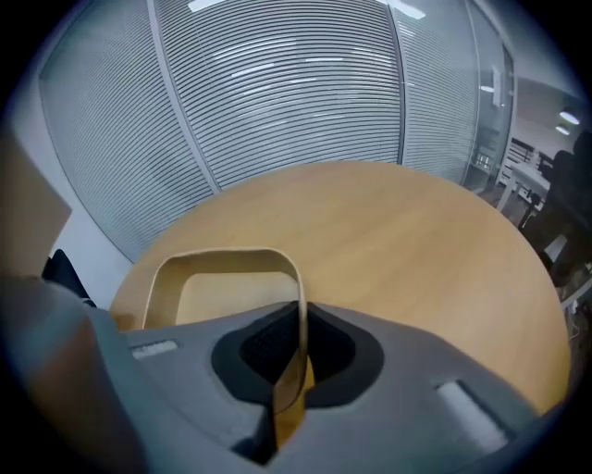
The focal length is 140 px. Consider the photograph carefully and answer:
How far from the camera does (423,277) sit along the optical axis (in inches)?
5.44

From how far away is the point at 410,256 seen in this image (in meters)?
0.164

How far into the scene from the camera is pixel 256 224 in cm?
29.9

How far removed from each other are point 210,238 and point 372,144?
0.931 m

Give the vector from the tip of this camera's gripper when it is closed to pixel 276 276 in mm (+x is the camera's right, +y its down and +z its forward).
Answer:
(-15, -9, 36)

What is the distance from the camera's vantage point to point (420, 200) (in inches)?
9.61

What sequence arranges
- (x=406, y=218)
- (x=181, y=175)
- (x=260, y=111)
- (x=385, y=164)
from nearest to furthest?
(x=406, y=218) → (x=385, y=164) → (x=260, y=111) → (x=181, y=175)

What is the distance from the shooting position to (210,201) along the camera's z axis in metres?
0.495

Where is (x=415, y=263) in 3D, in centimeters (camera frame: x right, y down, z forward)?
(16.1, 3.9, 15.4)

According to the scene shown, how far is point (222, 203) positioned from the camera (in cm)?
44.7

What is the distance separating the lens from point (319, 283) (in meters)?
0.171

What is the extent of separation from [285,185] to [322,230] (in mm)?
251

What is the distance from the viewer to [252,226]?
0.298 metres

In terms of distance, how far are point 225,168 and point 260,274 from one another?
2.249 feet

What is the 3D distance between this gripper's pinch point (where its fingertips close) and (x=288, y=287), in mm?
30

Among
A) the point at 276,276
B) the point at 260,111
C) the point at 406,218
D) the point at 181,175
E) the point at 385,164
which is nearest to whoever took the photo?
the point at 276,276

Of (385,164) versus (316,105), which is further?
(316,105)

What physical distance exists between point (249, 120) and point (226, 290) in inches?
27.47

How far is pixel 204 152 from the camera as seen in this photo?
1.774 feet

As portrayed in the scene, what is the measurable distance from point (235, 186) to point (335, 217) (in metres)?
0.484

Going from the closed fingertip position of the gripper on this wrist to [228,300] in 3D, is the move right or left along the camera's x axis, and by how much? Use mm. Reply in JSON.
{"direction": "left", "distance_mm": 67}

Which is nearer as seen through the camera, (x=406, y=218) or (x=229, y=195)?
(x=406, y=218)

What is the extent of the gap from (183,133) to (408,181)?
0.898 metres

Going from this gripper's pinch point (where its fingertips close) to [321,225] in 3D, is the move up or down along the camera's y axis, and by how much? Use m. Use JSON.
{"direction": "up", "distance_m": 0.070}

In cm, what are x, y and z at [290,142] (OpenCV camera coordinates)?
(-3.0, -45.5, 61.5)

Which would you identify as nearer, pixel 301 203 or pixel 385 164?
pixel 301 203

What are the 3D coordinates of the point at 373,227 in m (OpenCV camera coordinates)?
(0.129, -0.012, 0.220)
